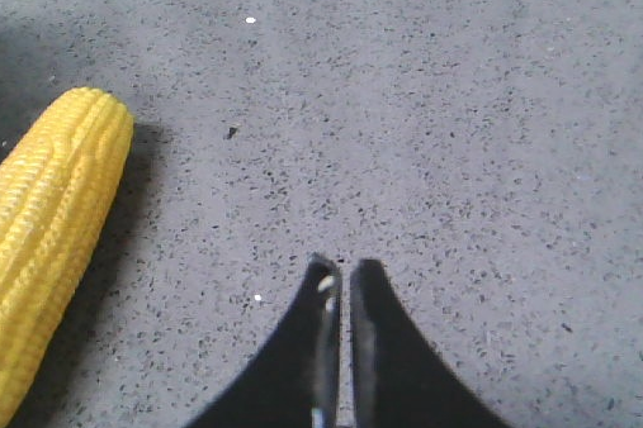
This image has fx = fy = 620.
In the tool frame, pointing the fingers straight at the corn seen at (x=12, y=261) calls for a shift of 0.118 meters to the left and 0.050 meters down.
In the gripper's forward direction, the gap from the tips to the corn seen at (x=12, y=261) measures 0.096 meters.
